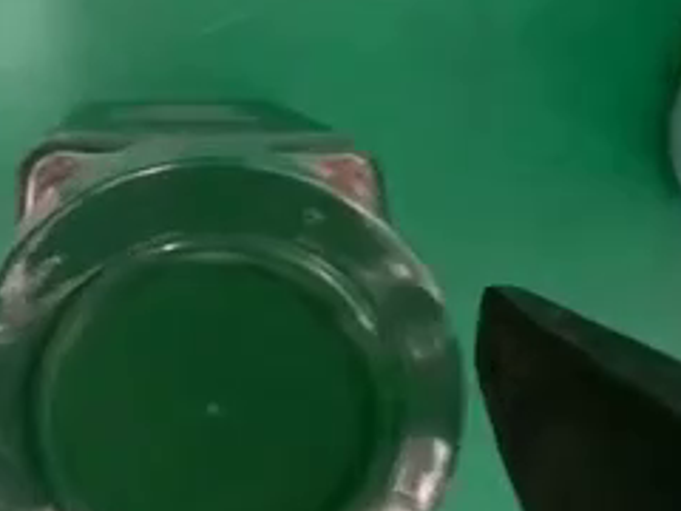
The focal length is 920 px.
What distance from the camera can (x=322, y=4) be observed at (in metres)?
0.184

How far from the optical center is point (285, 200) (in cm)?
8.1

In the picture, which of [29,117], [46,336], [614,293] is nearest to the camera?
[46,336]

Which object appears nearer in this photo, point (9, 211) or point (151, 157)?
point (151, 157)

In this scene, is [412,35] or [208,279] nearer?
[208,279]

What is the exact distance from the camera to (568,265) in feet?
0.675

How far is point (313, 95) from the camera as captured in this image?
187 millimetres

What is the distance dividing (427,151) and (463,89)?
0.015 meters

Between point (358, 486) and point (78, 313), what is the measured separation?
29 mm

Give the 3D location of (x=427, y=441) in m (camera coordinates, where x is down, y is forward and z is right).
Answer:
(0.016, 0.085, 0.007)

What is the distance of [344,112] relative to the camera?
18.9cm

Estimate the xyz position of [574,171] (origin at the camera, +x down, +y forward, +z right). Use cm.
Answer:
(-1.8, 20.1, 4.7)

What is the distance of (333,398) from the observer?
0.083 meters

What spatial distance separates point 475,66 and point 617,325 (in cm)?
6.4

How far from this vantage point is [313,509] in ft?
0.276

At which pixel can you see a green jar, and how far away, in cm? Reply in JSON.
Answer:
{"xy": [217, 381], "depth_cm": 8.1}

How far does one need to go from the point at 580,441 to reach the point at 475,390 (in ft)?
0.369

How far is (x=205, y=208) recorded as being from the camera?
0.079 metres
